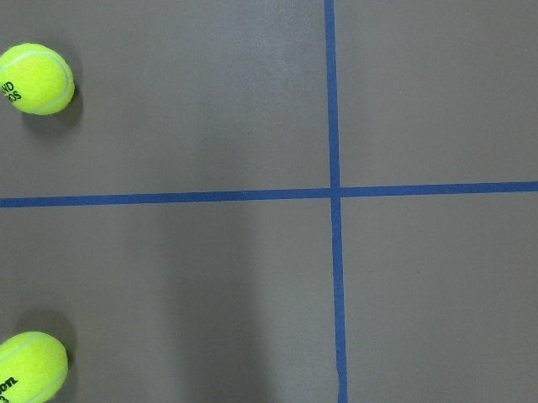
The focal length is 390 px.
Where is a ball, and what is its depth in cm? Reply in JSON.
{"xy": [36, 75], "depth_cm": 36.3}
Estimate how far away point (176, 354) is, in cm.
40.3
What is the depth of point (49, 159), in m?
0.419
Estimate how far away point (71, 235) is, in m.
0.414
